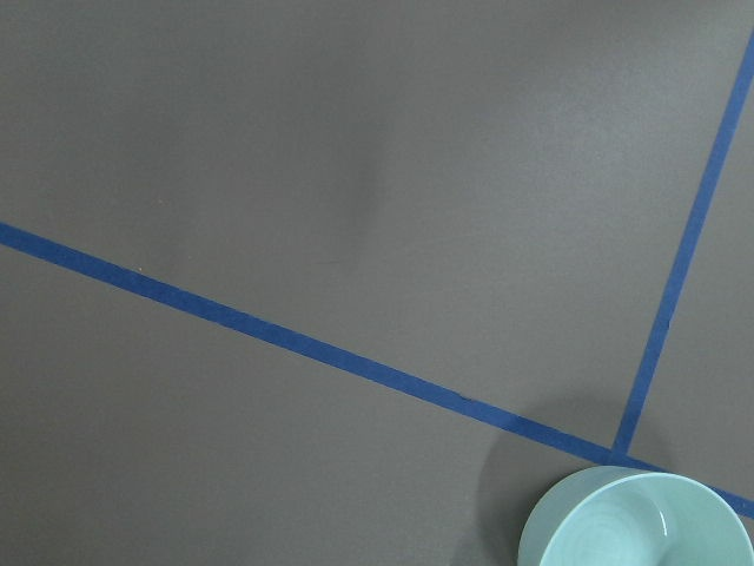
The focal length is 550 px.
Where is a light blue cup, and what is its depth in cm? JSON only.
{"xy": [610, 515], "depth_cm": 30.3}
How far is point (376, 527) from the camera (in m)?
0.291
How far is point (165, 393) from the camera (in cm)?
27.6
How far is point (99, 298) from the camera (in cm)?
27.3
